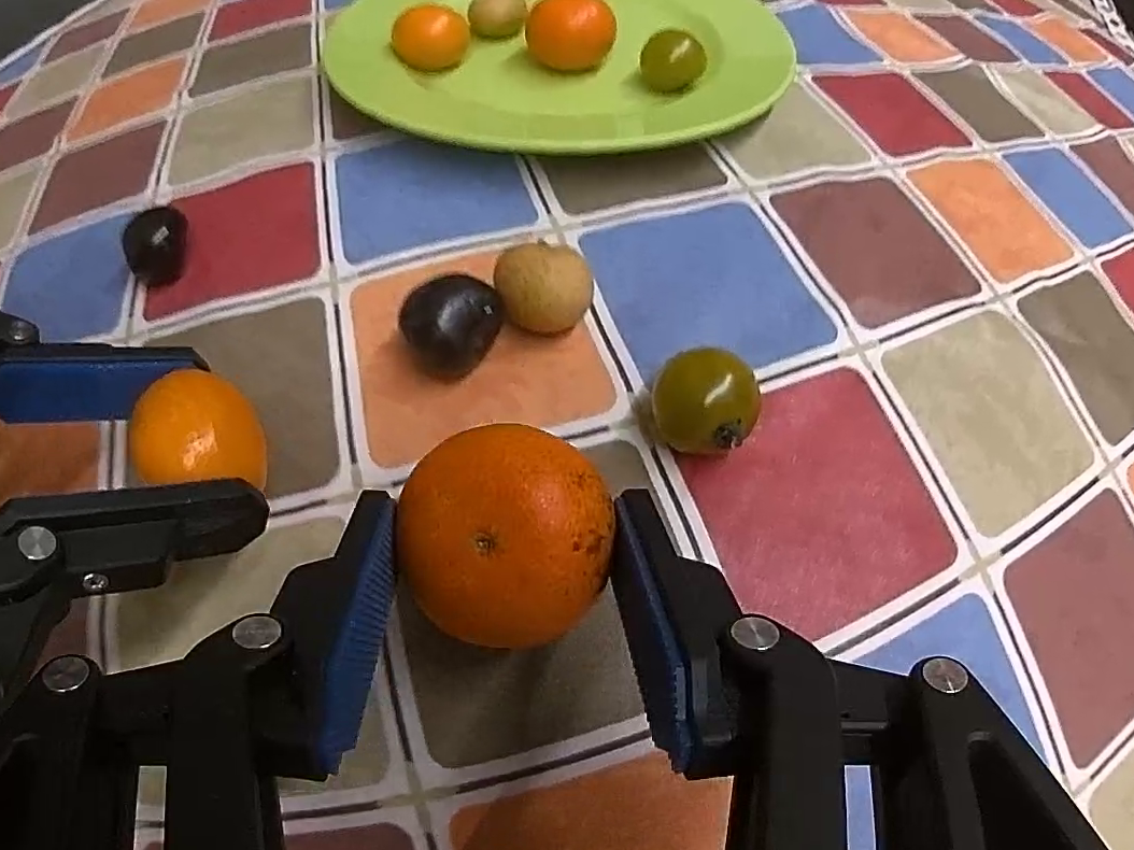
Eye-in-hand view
### Seen from the camera, is the motion right or left when the hand shifts sideways from where the small orange at (192,424) is to where the green fruit at (706,400) is?
right

### Interpolating halfway from the small orange at (192,424) toward the green fruit at (706,400), is the new point to the left or right of where you started?
right

